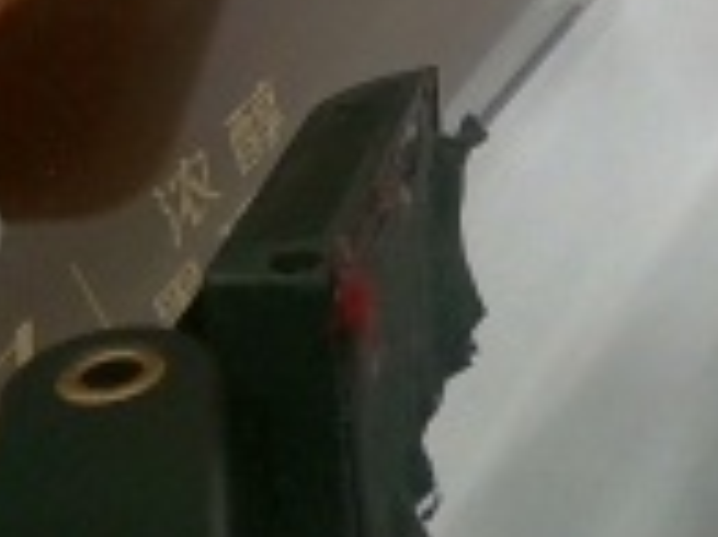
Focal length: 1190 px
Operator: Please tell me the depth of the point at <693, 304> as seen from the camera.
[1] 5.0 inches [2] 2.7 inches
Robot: [1]
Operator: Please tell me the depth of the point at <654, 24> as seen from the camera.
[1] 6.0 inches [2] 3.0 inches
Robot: [1]
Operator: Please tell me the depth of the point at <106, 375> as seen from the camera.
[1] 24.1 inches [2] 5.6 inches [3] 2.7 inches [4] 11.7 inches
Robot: [3]
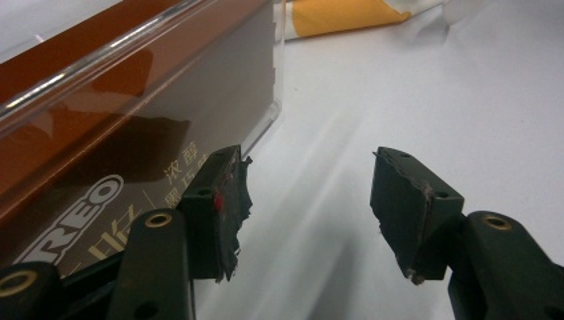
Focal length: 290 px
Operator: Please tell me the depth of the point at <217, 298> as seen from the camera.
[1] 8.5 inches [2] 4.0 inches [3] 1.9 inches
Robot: [2]
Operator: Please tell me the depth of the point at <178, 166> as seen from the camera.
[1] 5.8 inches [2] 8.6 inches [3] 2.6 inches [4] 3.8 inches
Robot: [4]
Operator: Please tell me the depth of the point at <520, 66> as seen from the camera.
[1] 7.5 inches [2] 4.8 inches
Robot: [1]
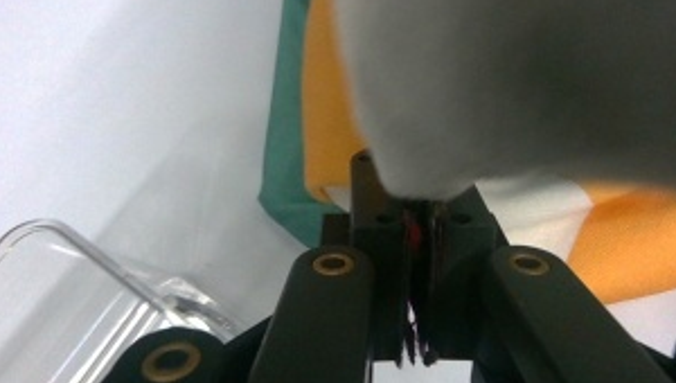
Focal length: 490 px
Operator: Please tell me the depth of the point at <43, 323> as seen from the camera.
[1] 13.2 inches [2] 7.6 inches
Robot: [2]
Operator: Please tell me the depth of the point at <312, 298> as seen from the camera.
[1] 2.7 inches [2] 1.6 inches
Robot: [1]
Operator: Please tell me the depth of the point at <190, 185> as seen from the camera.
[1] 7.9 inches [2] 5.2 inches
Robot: [1]
